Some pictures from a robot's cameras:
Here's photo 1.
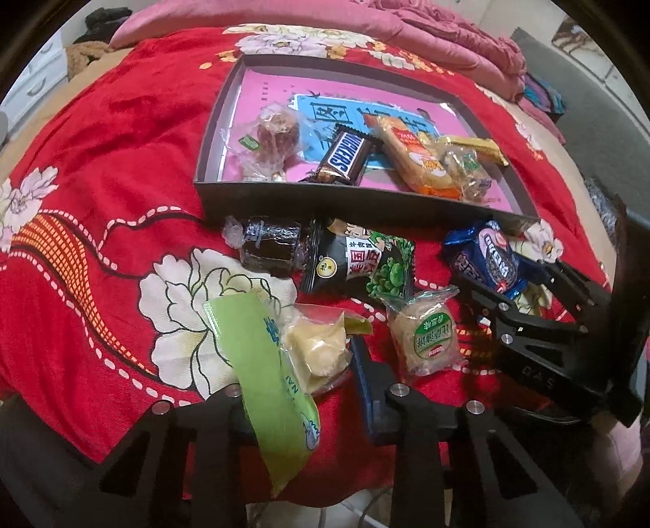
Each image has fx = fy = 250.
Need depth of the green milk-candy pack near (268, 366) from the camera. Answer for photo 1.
As far as I can tell, the green milk-candy pack near (268, 366) is 80 mm from the camera.
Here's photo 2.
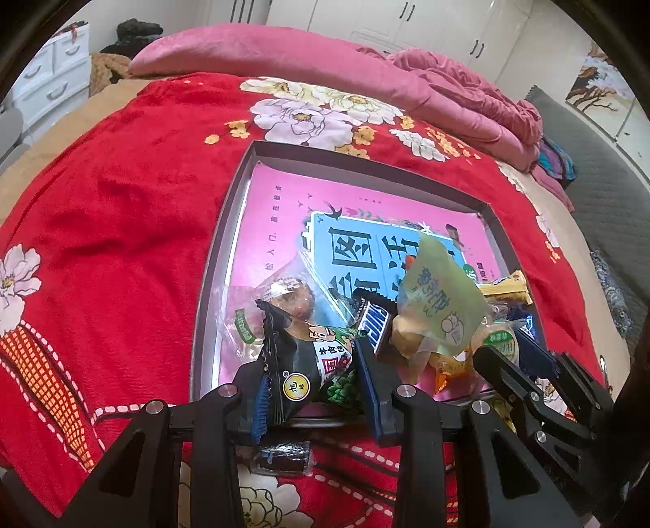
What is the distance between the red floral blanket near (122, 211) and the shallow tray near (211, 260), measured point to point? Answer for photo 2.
Straight-line distance, the red floral blanket near (122, 211) to the shallow tray near (211, 260): 117 mm.
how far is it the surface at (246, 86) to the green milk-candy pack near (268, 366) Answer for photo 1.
The green milk-candy pack near (268, 366) lies at a distance from the surface at (246, 86) of about 267 mm.
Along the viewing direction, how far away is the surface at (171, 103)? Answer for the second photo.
The estimated depth of the surface at (171, 103) from the camera is 268 mm.
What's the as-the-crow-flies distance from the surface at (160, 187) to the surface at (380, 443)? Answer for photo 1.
The real-world distance between the surface at (160, 187) and the surface at (380, 443) is approximately 182 mm.
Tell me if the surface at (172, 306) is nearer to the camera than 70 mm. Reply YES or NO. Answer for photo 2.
NO.
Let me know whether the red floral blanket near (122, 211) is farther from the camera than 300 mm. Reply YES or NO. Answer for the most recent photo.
NO.
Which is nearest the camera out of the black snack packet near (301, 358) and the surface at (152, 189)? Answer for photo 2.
Between the black snack packet near (301, 358) and the surface at (152, 189), the one that comes first in depth is the black snack packet near (301, 358).
